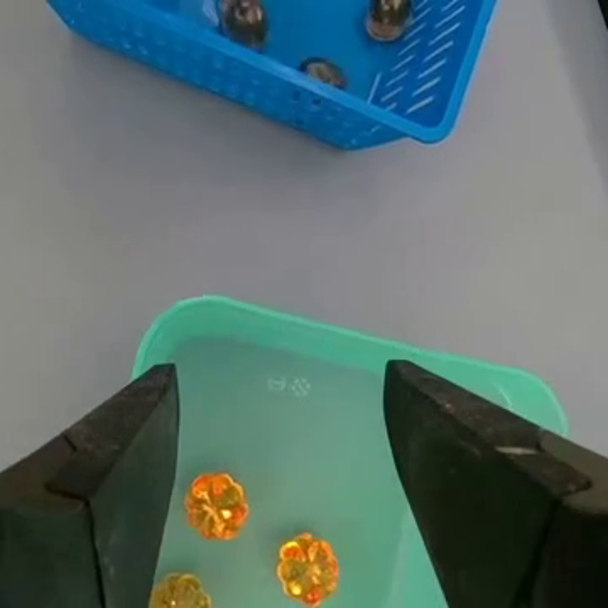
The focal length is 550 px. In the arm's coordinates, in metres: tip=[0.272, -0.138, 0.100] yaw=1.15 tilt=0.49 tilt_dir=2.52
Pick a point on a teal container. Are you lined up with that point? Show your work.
Teal container: pixel (281, 372)
Where the gripper would land: (227, 386)
Error right in the image ≈ 0.020 m
Error up in the image ≈ 0.006 m
Image right, in the arm's axes = (cos(yaw), sin(yaw)) = (cos(1.15), sin(1.15)) = (0.408, 0.913)
Image up, in the arm's axes = (-sin(yaw), cos(yaw)) = (-0.913, 0.408)
Move = error right * image right + error up * image up = 0.020 * (0.408, 0.913) + 0.006 * (-0.913, 0.408) = (0.003, 0.021) m
Target = tip + move = (0.272, -0.138) + (0.003, 0.021) = (0.275, -0.117) m
Length of the move = sqrt(0.003^2 + 0.021^2) = 0.021 m
Lined up (within 0.02 m)? 0.021 >= 0.02, so no
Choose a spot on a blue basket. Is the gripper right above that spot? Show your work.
Blue basket: pixel (407, 75)
Where the gripper would land: (227, 386)
Error right in the image ≈ 0.064 m
Error up in the image ≈ 0.116 m
Image right, in the arm's axes = (cos(yaw), sin(yaw)) = (cos(1.15), sin(1.15)) = (0.408, 0.913)
Image up, in the arm's axes = (-sin(yaw), cos(yaw)) = (-0.913, 0.408)
Move = error right * image right + error up * image up = 0.064 * (0.408, 0.913) + 0.116 * (-0.913, 0.408) = (-0.080, 0.106) m
Target = tip + move = (0.272, -0.138) + (-0.080, 0.106) = (0.192, -0.032) m
Length of the move = sqrt((-0.080)^2 + 0.106^2) = 0.133 m
Lined up (within 0.02 m)? 0.133 >= 0.02, so no
